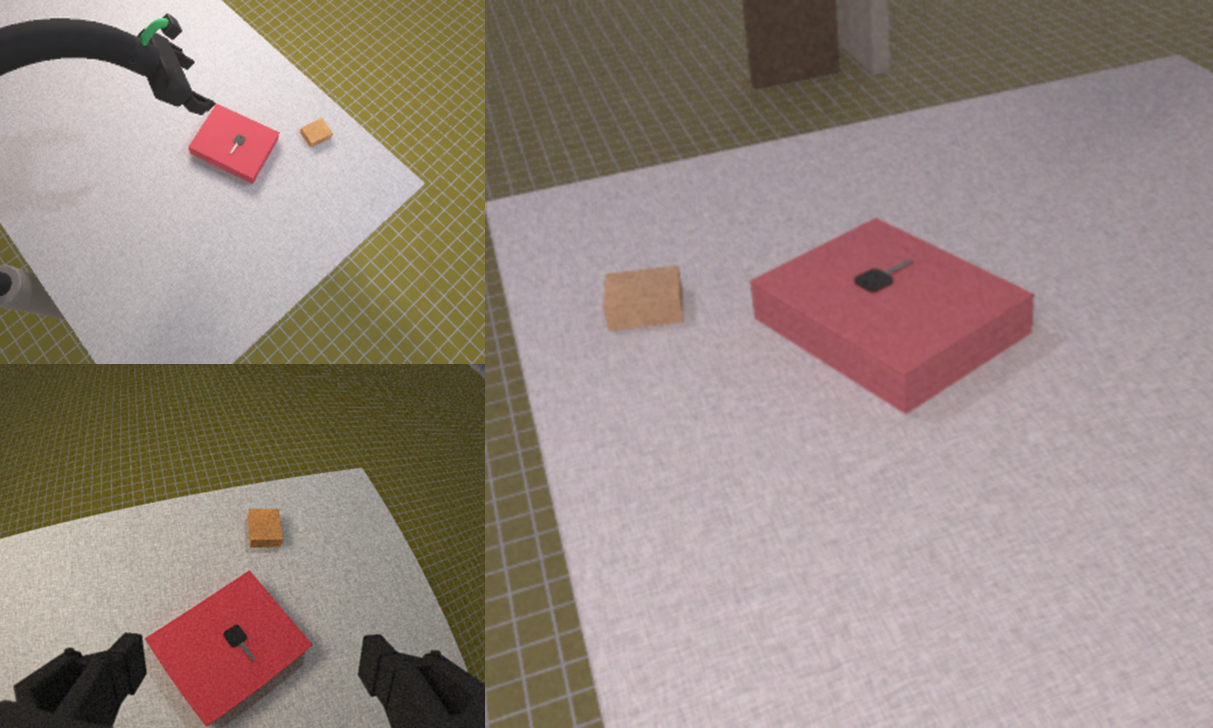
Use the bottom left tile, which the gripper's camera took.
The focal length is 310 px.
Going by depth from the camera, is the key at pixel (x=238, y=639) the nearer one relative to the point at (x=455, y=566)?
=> Yes
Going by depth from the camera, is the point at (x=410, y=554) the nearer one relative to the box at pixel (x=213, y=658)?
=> No
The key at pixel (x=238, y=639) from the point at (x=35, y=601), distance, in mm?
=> 342 millimetres
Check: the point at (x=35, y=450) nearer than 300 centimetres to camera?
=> Yes
